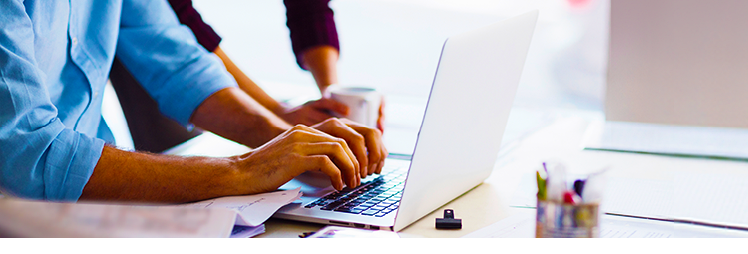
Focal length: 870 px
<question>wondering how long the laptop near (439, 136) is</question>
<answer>1.3 ft</answer>
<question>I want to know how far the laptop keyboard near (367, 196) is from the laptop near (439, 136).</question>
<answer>0.7 ft</answer>
